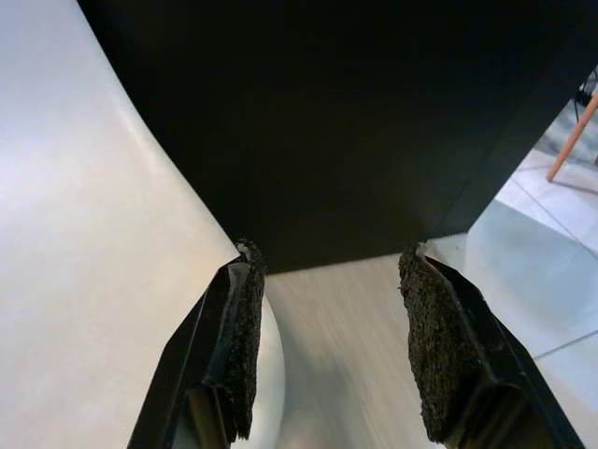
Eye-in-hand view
<question>what depth is the spot at 490,339 at</question>
<answer>7.2 cm</answer>
<question>Please tell me whether the spot at 211,318 or the spot at 151,283 is farther from the camera.</question>
<answer>The spot at 151,283</answer>
<question>How much distance lies between the spot at 490,339 and the spot at 360,432, point to point?</question>
<answer>68.3 cm</answer>
<question>How far apart are the spot at 151,283 and the spot at 223,288 in real space, point to point?</question>
<answer>23.3 cm</answer>
